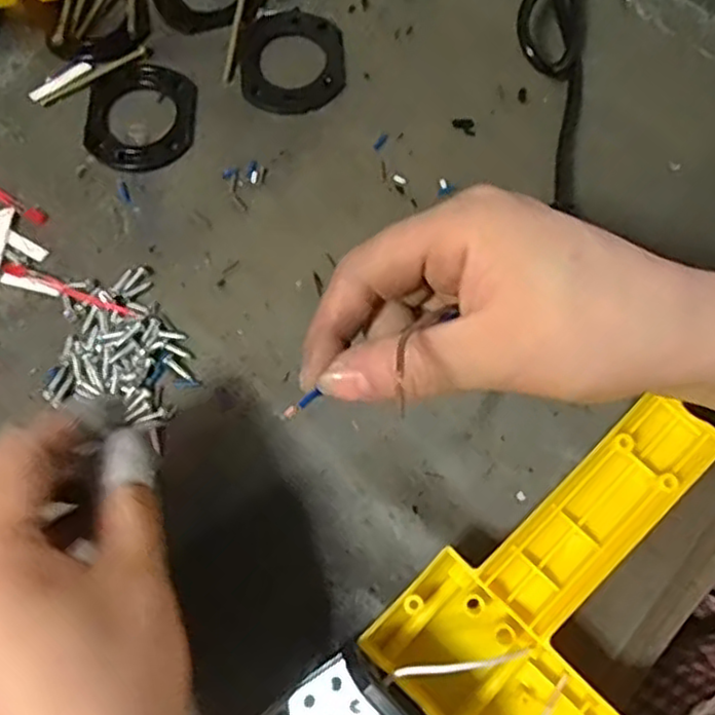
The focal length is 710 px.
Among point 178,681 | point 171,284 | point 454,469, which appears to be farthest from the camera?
point 171,284

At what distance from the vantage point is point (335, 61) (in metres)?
0.356

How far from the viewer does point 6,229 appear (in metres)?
0.329

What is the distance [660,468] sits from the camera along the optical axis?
26.1 centimetres

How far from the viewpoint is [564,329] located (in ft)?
0.628

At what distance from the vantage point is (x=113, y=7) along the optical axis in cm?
36.6

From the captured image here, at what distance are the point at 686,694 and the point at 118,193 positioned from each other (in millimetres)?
347

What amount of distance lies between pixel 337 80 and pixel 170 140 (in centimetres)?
8.7

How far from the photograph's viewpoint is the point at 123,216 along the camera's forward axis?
1.093 ft

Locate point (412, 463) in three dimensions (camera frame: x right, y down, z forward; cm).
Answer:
(2.3, 4.4, 29.2)

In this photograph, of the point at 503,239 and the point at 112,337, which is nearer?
the point at 503,239

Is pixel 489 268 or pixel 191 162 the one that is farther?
pixel 191 162

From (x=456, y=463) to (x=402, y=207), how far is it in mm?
123

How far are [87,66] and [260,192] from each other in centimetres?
11.2

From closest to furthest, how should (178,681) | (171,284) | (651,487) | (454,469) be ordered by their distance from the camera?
(178,681), (651,487), (454,469), (171,284)

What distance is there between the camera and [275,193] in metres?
0.336

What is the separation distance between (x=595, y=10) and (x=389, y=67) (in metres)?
0.110

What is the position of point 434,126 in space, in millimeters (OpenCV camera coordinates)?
(37, -112, 347)

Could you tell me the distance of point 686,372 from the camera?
20.2 cm

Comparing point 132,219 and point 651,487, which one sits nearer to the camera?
point 651,487

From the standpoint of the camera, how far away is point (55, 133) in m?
0.345

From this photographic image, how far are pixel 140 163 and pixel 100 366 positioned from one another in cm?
10.3

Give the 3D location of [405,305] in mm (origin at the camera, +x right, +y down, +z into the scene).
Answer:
(16, -17, 229)
